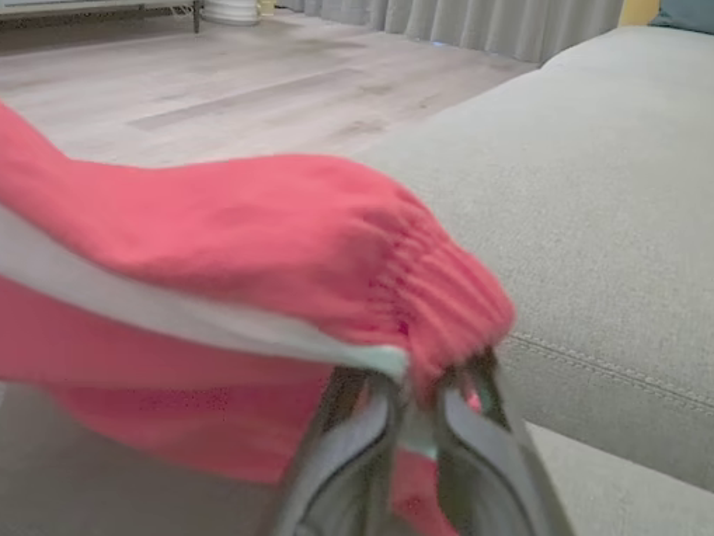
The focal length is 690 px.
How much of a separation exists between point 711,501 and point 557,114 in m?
0.697

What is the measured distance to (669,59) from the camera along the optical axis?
5.232ft

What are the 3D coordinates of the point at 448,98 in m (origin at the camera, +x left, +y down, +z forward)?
(-0.346, -0.638, 2.595)

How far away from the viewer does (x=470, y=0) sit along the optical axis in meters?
3.595

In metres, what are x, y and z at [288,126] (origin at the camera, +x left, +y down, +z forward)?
(0.196, -0.407, 2.020)

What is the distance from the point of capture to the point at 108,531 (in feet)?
0.802

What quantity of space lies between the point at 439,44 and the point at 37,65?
6.805ft

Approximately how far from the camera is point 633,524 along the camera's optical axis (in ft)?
0.907

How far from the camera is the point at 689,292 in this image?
0.509 meters

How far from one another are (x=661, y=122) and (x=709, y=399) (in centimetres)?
60.8

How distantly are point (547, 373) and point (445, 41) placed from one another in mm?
3532

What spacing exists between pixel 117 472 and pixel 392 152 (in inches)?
21.03

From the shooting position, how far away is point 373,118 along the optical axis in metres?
2.208

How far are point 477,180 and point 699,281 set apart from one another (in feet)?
0.743

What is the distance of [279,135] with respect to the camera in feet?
6.339

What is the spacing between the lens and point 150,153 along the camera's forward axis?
169.5 cm

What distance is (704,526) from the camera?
281mm

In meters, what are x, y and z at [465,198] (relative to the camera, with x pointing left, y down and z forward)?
(-0.098, -0.063, 0.620)
